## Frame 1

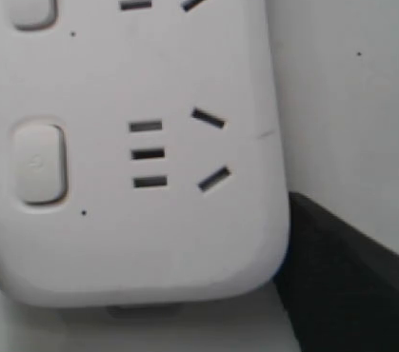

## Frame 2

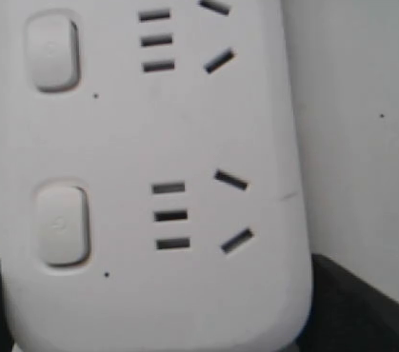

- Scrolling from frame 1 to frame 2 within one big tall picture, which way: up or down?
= up
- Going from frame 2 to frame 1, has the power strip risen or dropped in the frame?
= risen
